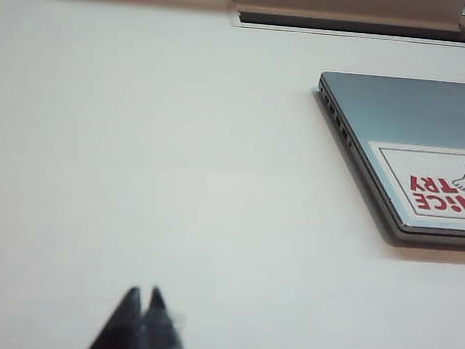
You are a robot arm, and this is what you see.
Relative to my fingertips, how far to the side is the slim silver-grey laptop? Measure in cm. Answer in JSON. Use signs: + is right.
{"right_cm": 20.6}
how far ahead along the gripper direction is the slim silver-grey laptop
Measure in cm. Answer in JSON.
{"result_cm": 27.2}
